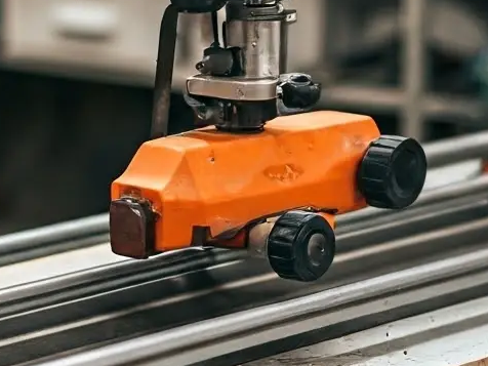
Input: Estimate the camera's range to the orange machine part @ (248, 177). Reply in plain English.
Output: From the viewpoint of this photo, the orange machine part @ (248, 177) is 211 cm away.
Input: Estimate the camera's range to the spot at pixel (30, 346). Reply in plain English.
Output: From the viewpoint of this photo, the spot at pixel (30, 346) is 208 cm away.
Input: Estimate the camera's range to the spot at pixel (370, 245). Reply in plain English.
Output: From the viewpoint of this photo, the spot at pixel (370, 245) is 229 cm away.
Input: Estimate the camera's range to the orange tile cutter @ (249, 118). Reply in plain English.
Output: From the viewpoint of this photo, the orange tile cutter @ (249, 118) is 212 cm away.
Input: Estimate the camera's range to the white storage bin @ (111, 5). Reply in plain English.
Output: From the viewpoint of this photo, the white storage bin @ (111, 5) is 420 cm away.
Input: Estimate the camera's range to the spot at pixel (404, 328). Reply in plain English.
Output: From the viewpoint of this photo, the spot at pixel (404, 328) is 216 cm away.
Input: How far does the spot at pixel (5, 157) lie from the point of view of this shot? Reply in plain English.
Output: The photo places the spot at pixel (5, 157) at a depth of 494 cm.
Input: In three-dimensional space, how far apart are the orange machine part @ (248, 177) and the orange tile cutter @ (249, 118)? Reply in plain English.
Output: A string stretched from the orange machine part @ (248, 177) to the orange tile cutter @ (249, 118) would measure 5 cm.
